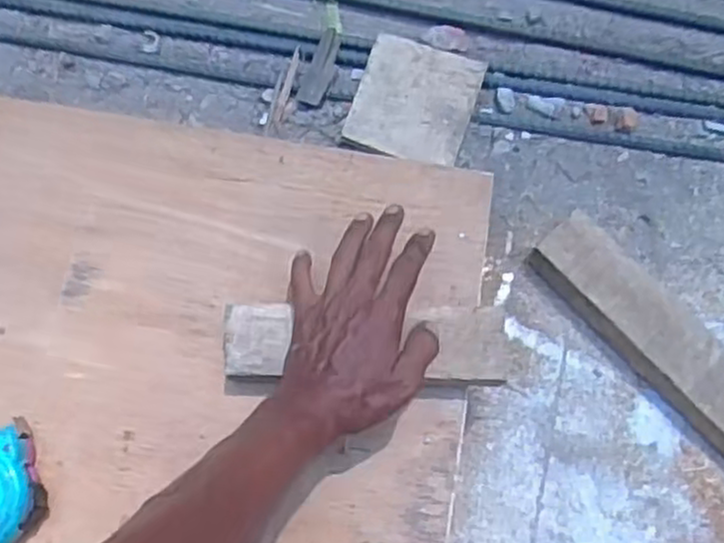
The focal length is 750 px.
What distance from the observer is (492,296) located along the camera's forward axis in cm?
67.0

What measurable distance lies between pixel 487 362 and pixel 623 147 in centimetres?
28.7

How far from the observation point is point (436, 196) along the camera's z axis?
61.9 centimetres

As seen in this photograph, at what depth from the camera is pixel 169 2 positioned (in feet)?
2.449

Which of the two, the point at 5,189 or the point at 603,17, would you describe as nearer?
the point at 5,189

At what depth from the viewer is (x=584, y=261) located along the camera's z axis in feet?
2.127

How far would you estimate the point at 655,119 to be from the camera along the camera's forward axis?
2.317 feet

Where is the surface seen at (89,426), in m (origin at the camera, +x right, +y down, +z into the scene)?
(-0.206, 0.117, 0.559)

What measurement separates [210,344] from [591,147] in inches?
15.48

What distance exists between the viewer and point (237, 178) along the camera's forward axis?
61.4cm

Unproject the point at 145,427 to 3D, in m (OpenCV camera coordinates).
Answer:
(-0.163, 0.118, 0.558)

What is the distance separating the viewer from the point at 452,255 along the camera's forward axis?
601 mm

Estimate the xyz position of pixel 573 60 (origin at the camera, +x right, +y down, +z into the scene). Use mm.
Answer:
(203, -202, 726)

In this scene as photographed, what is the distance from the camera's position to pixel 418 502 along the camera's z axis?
0.546m

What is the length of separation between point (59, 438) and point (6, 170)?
22.7cm

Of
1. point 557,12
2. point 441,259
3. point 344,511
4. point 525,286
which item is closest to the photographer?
point 344,511

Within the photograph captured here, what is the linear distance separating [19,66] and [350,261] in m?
0.424

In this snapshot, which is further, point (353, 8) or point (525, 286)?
point (353, 8)

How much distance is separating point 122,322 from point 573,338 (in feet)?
1.241

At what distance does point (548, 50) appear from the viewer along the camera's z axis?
0.728 meters

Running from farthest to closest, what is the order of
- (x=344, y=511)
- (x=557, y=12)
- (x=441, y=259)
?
1. (x=557, y=12)
2. (x=441, y=259)
3. (x=344, y=511)

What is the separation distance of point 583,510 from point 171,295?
0.374 metres

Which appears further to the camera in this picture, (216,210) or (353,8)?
(353,8)
